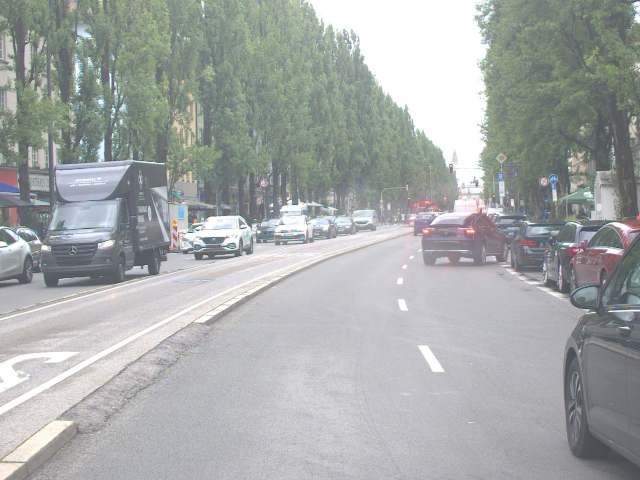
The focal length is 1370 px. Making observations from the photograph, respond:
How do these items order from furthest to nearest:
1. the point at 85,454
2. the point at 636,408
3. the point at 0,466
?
1. the point at 85,454
2. the point at 0,466
3. the point at 636,408

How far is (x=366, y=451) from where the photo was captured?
9028 mm

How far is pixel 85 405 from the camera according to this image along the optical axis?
10.5 meters

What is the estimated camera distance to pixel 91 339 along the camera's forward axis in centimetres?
1682

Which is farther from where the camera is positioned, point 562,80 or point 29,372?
point 562,80

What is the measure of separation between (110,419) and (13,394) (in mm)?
1799

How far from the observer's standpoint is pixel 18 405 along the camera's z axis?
10.6 m

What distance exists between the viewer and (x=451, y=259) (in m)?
42.5

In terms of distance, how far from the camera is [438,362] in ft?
48.1

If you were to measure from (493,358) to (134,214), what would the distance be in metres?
22.1

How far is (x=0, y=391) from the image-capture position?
11.8m

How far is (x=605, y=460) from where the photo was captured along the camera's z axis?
26.9ft

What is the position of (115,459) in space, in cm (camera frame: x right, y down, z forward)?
(-130, 138, 871)

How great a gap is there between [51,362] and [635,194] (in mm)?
44014

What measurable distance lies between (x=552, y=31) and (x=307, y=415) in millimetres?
45628

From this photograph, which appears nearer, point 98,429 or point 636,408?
point 636,408

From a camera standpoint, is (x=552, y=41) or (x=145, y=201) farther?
(x=552, y=41)

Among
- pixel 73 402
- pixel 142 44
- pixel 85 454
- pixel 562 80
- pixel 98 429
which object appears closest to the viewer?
pixel 85 454

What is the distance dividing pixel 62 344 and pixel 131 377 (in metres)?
4.04

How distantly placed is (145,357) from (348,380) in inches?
92.3

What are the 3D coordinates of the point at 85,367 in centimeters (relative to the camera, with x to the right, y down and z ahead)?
(-227, 123, 1329)

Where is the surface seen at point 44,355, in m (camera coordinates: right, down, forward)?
(-3.00, 1.25, 14.93)

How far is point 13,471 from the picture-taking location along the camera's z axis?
303 inches
